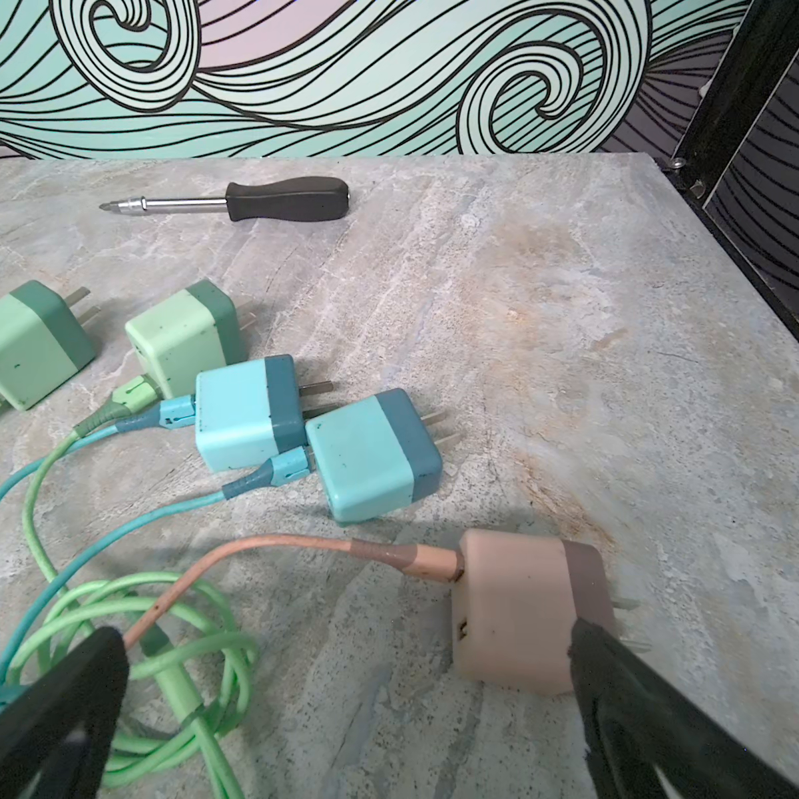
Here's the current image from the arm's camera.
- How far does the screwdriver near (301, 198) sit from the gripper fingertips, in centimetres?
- 27.5 cm
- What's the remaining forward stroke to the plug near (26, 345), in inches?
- 5.3 in
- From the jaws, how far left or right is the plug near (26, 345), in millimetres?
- 144 mm left
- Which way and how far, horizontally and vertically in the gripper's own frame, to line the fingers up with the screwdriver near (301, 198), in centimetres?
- 2.5 cm left, 6.1 cm up
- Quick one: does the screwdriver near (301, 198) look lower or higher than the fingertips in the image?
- higher
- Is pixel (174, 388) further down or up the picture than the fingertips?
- up
